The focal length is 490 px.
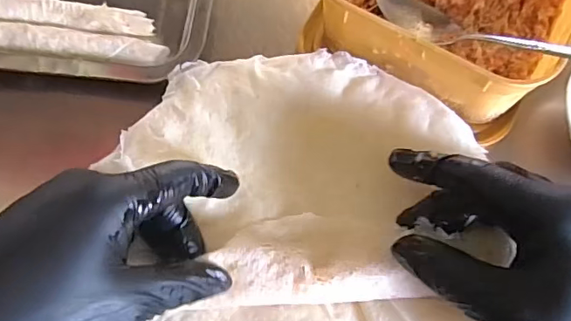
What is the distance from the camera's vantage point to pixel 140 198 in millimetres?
224

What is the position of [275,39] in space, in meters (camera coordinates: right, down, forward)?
(-0.007, -0.090, 0.369)

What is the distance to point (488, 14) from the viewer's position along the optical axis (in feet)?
1.111

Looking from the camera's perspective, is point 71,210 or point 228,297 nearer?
point 71,210

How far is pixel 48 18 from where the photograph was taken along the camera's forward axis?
356 millimetres

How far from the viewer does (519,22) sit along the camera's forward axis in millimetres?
339

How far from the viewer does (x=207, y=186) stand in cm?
26.2

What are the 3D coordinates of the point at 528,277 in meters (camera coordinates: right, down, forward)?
(0.110, 0.053, 0.222)

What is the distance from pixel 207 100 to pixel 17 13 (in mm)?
161

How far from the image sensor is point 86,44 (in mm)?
350

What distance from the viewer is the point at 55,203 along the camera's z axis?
22.0cm

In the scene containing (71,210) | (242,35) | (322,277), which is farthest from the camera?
(242,35)

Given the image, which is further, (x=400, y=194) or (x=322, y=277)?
(x=400, y=194)

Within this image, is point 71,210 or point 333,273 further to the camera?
point 333,273

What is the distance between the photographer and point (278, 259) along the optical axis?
0.889 ft

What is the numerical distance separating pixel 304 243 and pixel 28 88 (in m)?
0.227

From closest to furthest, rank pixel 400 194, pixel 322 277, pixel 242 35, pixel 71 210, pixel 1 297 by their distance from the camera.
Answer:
pixel 1 297 → pixel 71 210 → pixel 322 277 → pixel 400 194 → pixel 242 35

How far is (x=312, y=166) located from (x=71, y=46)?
0.629 feet

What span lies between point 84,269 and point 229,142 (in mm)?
128

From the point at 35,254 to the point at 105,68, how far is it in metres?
0.185

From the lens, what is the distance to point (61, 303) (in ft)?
0.646

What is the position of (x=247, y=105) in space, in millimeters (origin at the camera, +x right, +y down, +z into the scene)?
(-24, -35, 315)

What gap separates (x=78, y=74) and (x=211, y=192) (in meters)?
0.161
